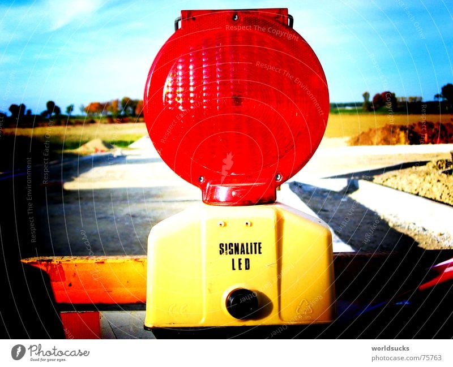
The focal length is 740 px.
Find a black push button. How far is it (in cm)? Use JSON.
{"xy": [242, 303], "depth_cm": 76.0}
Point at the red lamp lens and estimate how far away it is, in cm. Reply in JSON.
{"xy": [236, 102], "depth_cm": 73.6}
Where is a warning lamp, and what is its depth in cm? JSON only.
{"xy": [239, 169], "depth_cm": 77.0}
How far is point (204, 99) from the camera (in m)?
0.737
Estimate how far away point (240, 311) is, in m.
0.760
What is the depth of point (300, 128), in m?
0.754
